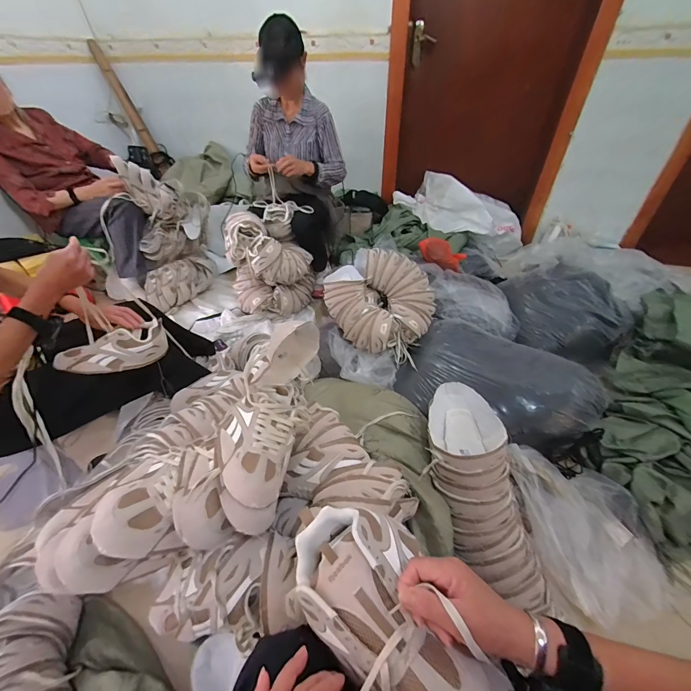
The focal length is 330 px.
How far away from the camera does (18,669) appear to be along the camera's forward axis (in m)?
0.542

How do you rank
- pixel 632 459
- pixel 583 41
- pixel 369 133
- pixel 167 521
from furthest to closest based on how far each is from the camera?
pixel 369 133 > pixel 583 41 > pixel 632 459 > pixel 167 521

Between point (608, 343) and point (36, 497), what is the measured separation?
1.806 metres

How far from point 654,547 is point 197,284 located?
1828 mm

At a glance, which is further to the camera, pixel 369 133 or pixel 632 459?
pixel 369 133

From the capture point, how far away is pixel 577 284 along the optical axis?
4.125 ft

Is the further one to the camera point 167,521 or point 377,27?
point 377,27

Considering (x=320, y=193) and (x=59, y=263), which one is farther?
(x=320, y=193)

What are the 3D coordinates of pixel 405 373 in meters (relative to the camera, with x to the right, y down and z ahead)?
(0.199, 0.094, 1.096)

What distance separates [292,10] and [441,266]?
139.5 cm

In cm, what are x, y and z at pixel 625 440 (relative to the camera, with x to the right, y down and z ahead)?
(84.3, 28.7, 99.0)

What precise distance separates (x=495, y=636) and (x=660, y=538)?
2.588 ft

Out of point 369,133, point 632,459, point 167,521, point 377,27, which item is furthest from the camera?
point 369,133

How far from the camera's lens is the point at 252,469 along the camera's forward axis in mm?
520

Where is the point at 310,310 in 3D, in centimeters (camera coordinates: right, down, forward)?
(-16.0, -15.8, 149.2)

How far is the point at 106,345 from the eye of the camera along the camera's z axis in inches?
31.08

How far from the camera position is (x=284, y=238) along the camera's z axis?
1383mm

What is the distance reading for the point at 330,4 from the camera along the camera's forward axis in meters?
1.477

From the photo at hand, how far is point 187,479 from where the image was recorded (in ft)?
1.709

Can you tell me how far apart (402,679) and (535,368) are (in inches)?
34.18

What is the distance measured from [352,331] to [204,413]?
1.880 feet

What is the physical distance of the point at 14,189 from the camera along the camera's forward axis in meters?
1.310

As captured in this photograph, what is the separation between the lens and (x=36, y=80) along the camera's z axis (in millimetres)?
1498
